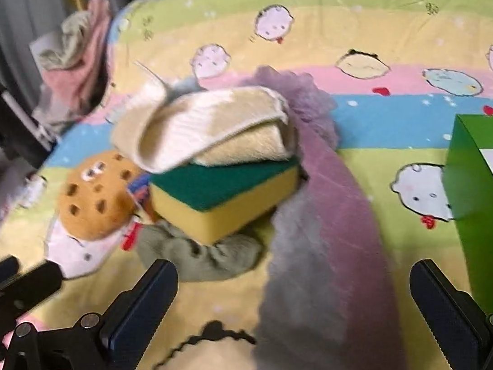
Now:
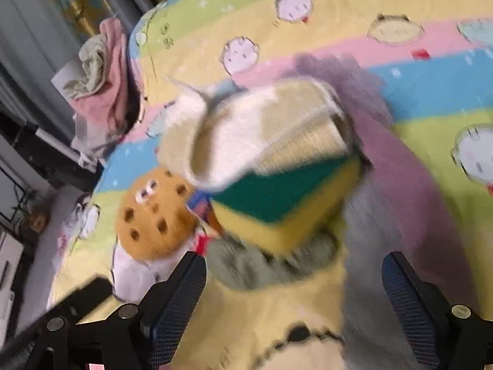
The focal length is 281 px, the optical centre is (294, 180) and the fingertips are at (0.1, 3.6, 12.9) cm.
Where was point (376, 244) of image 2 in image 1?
[301, 254]
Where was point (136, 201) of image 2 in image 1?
[81, 178]
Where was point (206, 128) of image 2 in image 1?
[161, 117]
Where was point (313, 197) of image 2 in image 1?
[246, 195]
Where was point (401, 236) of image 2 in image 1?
[327, 250]
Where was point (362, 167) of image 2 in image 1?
[299, 180]
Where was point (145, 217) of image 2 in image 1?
[87, 195]
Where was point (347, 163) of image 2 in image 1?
[285, 172]
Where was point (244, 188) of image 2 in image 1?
[183, 176]
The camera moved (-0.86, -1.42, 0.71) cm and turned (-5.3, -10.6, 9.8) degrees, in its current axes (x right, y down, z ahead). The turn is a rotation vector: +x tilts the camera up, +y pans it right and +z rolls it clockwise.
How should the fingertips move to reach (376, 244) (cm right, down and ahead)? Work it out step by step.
Match in image 1: (301, 254)
Lens distortion: too large to triangulate
Depth: about 18.5 cm
Right of the camera: about 5.7 cm
Down from the camera: about 4.4 cm
From the fingertips = (right, down, depth) - fingertips = (5.7, 4.4, 18.5) - (0.1, 3.6, 12.9) = (5.6, 0.8, 5.6) cm
Would the fingertips close on that exact spot? no
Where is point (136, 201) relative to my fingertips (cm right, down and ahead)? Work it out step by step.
Match in image 1: (81, 178)
Lens distortion: too large to triangulate
Depth: about 29.8 cm
Right of the camera: about -18.9 cm
Down from the camera: about 2.5 cm
From the fingertips = (right, down, depth) - fingertips = (-18.9, 2.5, 29.8) - (0.1, 3.6, 12.9) = (-19.0, -1.1, 16.9) cm
Would the fingertips close on that exact spot? no
